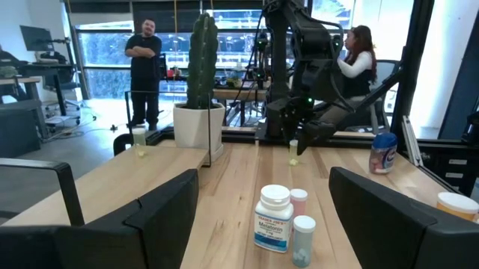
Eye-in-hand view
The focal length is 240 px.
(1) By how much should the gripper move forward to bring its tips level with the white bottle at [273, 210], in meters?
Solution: 0.168 m
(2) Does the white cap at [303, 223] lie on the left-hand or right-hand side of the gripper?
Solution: Right
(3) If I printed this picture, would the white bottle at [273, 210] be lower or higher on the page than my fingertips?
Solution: Lower
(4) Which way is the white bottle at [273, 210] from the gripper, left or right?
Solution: Right
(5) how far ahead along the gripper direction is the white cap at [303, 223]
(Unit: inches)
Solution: 5.8 in
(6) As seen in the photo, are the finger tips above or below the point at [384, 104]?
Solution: Below
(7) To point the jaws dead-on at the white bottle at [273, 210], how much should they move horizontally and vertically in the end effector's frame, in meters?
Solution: Right by 0.031 m / down by 0.142 m
